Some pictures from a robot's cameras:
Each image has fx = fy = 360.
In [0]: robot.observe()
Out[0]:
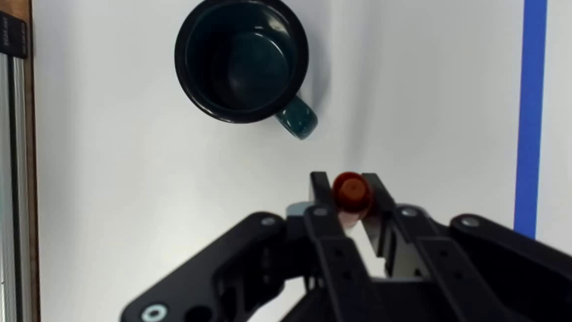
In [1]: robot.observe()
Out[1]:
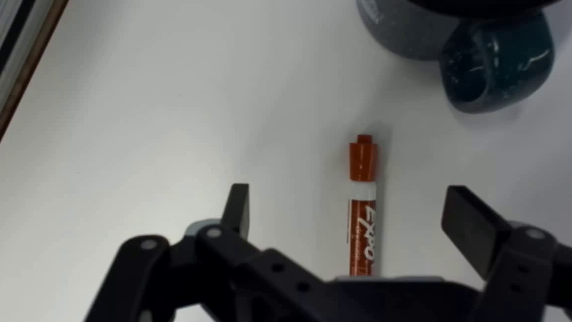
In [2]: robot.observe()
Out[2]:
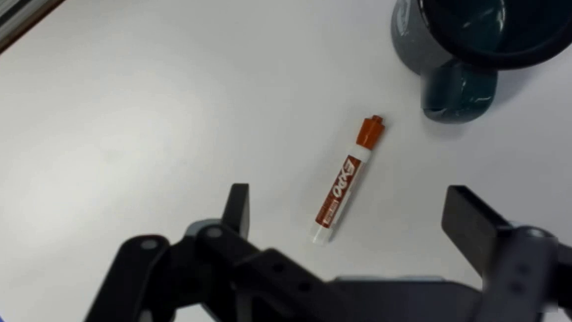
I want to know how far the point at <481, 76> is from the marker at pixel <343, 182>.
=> 5.3 inches
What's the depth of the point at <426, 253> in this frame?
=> 13.0 inches
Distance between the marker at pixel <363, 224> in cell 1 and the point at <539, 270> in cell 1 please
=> 5.6 inches
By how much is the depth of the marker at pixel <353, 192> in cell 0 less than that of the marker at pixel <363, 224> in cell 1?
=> 3.1 inches
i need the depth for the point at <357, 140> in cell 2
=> 12.6 inches
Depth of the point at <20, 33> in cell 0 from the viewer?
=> 13.6 inches
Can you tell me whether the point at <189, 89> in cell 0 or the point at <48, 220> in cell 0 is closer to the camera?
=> the point at <189, 89> in cell 0
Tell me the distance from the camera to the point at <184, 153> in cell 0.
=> 14.8 inches
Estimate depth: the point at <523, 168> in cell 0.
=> 15.0 inches
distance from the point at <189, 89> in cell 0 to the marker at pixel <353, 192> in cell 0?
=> 6.8 inches
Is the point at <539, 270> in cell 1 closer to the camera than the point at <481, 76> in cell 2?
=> yes
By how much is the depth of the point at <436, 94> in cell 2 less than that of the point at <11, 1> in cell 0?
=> 3.3 inches
